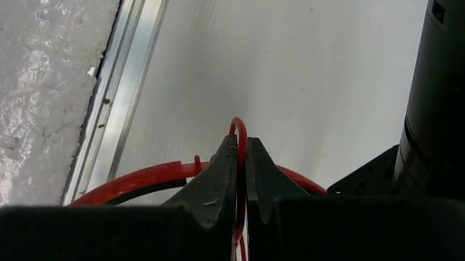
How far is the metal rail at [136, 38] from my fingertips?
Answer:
210mm in a straight line.
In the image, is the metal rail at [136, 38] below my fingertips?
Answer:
No.
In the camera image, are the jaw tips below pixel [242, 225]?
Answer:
No.
